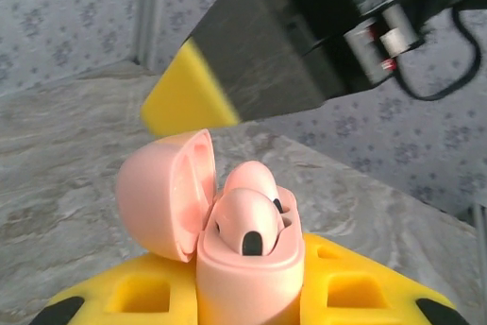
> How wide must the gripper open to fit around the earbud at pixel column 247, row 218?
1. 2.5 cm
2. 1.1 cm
2. 1.1 cm
